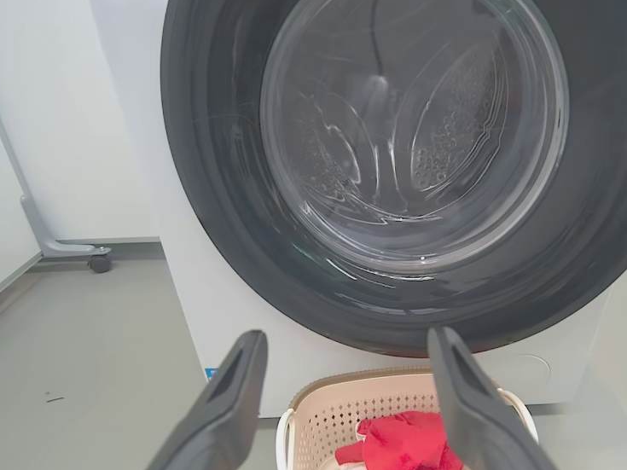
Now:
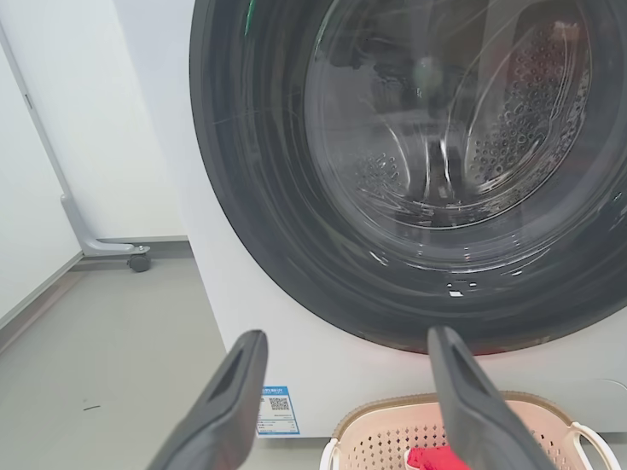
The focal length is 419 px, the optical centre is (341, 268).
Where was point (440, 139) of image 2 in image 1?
[388, 149]
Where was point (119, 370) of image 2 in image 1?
[82, 366]
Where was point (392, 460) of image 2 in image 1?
[345, 432]
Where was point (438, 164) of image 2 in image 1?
[386, 172]
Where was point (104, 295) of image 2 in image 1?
[64, 295]
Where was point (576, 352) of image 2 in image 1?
hidden
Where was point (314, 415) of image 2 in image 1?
[274, 398]
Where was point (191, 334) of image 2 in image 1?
[154, 331]
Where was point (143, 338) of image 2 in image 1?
[106, 335]
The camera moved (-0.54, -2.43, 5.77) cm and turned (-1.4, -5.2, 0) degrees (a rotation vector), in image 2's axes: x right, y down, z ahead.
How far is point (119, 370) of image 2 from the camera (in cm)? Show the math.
Match in image 1: (82, 366)
Lens distortion: small
Corrected for the turn = (82, 366) rotated by (1.4, 5.2, 0) degrees = (133, 351)
Disparity in y = 351 - 370 = -19 px
Pixels from centre = 351 - 268 = 83 px
Depth = (focal length * move down - pixels from centre * move ahead) / disparity = (419 * (-2.43) - 83 * 5.77) / (-19) = (-1018.17 - 478.91) / (-19) = -1497.08 / (-19) = 78.8 cm
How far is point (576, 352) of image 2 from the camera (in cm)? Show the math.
Match in image 1: hidden, so can't triangulate
Estimated depth ~ 48.8 cm
